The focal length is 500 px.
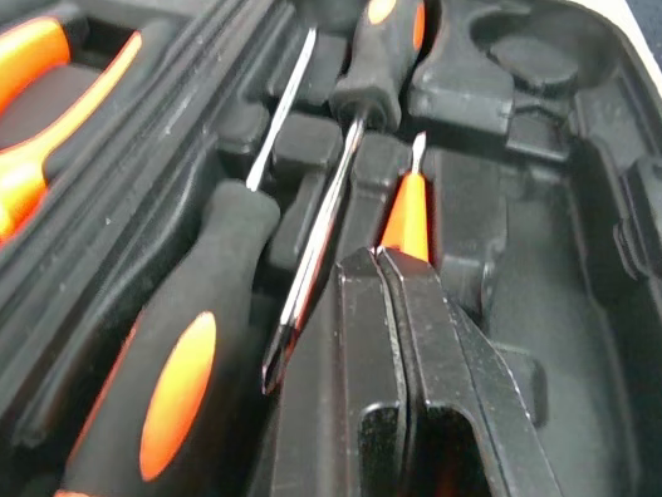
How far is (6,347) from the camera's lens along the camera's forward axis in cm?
8.9

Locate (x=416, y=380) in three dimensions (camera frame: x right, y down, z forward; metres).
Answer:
(0.011, 0.016, 0.061)

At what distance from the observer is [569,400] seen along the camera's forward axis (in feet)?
0.38

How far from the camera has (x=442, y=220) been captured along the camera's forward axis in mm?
125

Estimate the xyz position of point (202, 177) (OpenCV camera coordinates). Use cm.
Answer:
(-3.3, -1.8, 12.8)

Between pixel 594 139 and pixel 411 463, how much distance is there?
0.13 metres

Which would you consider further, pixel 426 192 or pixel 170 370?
pixel 426 192

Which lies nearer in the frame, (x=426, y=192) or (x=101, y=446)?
(x=101, y=446)

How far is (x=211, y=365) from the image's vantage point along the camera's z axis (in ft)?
0.31

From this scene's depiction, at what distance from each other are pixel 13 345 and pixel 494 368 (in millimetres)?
83

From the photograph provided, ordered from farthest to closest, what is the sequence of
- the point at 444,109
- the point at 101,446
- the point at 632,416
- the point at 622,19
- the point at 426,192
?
the point at 622,19 → the point at 444,109 → the point at 426,192 → the point at 632,416 → the point at 101,446

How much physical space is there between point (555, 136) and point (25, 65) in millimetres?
170

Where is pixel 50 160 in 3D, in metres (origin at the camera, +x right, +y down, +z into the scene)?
(-0.068, -0.022, 0.120)

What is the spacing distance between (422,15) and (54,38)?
13.4 cm

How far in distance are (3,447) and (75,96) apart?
0.10 m

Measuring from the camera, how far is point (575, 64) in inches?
7.63

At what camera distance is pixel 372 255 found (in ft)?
0.39

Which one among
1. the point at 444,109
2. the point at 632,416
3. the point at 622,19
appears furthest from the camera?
the point at 622,19

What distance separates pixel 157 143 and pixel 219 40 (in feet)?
0.18

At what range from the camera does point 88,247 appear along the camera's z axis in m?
0.10

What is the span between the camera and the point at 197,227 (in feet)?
0.40

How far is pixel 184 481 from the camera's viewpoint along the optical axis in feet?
0.28

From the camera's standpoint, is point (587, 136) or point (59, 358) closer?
point (59, 358)
